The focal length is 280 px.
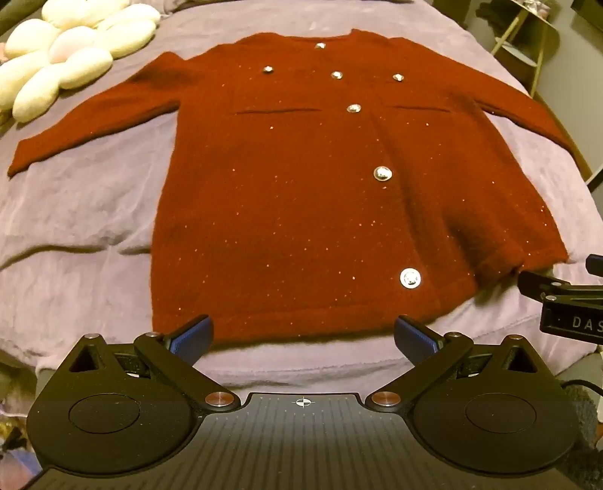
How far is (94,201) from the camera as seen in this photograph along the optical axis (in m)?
0.271

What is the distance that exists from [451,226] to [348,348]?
0.156 m

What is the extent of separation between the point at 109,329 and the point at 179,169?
6.93 inches

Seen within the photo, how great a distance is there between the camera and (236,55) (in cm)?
39.4

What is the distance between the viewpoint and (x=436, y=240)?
252 millimetres

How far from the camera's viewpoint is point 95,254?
25.1cm

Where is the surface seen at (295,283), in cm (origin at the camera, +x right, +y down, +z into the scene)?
(-0.6, 2.8, 23.2)

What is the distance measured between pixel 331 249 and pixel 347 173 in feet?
0.275

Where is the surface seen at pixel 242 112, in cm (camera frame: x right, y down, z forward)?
(-7.3, -16.6, 30.7)

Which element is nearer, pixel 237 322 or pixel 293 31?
pixel 237 322

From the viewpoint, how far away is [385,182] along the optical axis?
0.885 ft

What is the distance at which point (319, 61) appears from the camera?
1.284 feet

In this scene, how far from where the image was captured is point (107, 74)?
0.431 meters

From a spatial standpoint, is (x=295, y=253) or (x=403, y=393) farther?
(x=295, y=253)

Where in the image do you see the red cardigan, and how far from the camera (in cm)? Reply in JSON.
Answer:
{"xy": [320, 196], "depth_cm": 26.2}

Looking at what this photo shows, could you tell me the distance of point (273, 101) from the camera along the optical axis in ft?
1.054

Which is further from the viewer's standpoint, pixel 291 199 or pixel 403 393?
pixel 291 199

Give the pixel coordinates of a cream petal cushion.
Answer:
(64, 57)

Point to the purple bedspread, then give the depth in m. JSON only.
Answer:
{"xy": [75, 211], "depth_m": 0.264}

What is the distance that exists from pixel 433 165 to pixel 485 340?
0.643ft
